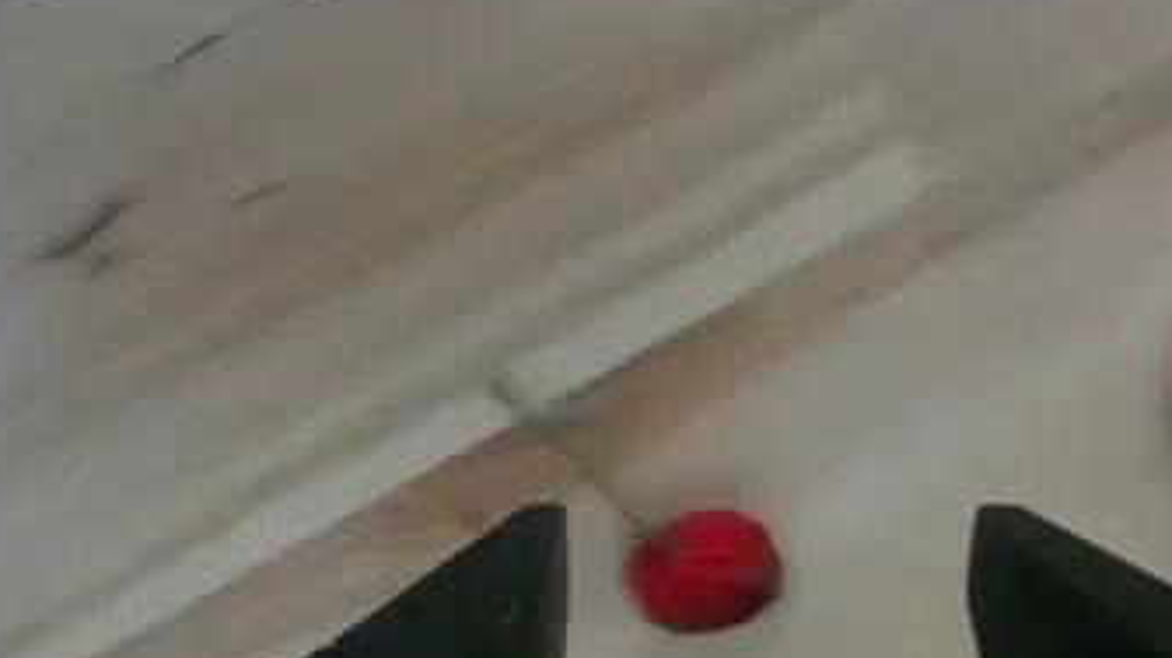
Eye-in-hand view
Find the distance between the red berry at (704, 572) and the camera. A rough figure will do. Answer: The red berry at (704, 572) sits about 7 inches away.
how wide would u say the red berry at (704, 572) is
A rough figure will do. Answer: Around 1 inch across.
